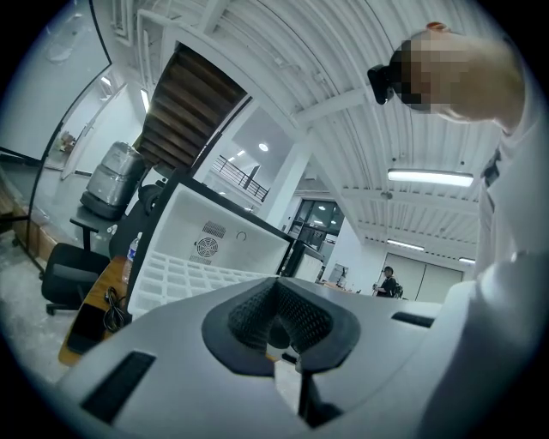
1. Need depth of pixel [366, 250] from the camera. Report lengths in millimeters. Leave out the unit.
4622
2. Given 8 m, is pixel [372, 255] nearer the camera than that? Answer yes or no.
Yes.
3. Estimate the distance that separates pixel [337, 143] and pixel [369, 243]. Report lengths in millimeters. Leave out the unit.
4687
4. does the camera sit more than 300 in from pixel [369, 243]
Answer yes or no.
No.
